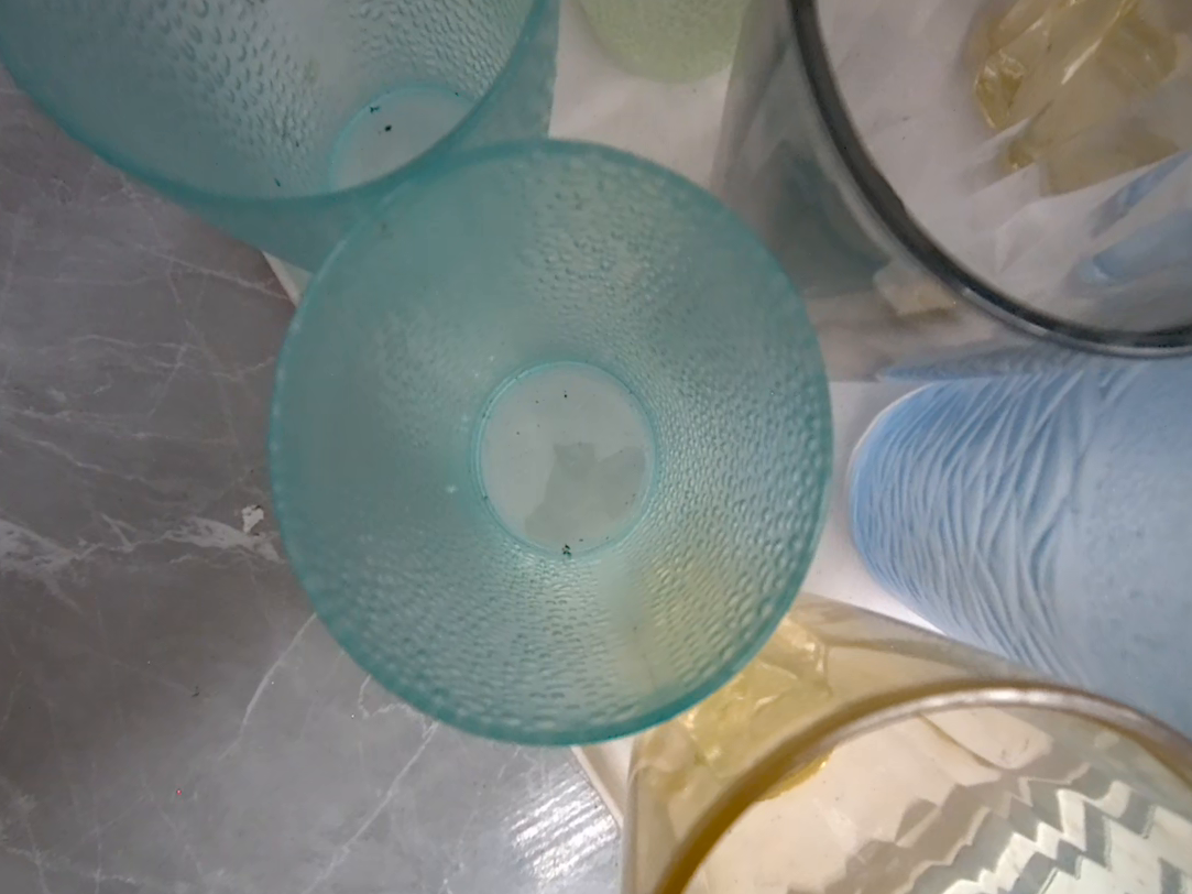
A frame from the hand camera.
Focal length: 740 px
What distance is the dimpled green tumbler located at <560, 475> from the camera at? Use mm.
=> 218 mm
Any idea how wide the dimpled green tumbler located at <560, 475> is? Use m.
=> 0.079 m
